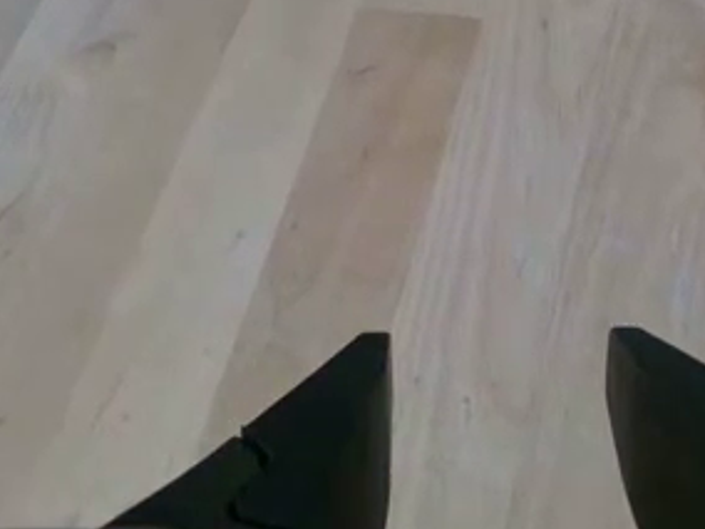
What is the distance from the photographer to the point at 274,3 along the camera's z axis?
31.0 centimetres

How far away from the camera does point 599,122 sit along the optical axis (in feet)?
0.836

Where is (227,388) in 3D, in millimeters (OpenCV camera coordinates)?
(-37, 37, 248)

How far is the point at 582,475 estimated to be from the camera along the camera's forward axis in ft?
0.699

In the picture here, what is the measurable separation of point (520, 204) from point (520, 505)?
0.090m

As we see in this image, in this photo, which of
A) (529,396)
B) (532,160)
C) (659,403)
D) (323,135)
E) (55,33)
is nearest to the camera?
(659,403)

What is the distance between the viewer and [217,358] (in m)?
0.254

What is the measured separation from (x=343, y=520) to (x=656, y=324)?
0.174 metres

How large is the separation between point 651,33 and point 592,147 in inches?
1.96

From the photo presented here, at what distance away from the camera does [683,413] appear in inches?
3.08

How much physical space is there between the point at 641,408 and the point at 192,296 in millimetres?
194

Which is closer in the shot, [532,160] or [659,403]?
[659,403]

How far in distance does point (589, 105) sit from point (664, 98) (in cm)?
2.4

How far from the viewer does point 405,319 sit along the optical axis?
0.244 m

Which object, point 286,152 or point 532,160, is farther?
point 286,152

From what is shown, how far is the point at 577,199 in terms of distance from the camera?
246 mm

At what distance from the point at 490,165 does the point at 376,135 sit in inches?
1.63

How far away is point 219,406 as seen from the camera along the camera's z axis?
0.247m

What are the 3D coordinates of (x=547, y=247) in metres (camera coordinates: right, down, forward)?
(0.060, -0.005, 0.242)

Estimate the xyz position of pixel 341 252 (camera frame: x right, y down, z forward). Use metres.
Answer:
(-0.003, -0.004, 0.259)

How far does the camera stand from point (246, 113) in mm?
291

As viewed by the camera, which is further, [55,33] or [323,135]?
[55,33]

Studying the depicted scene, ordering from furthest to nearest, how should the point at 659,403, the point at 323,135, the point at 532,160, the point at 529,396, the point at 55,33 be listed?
the point at 55,33 → the point at 323,135 → the point at 532,160 → the point at 529,396 → the point at 659,403
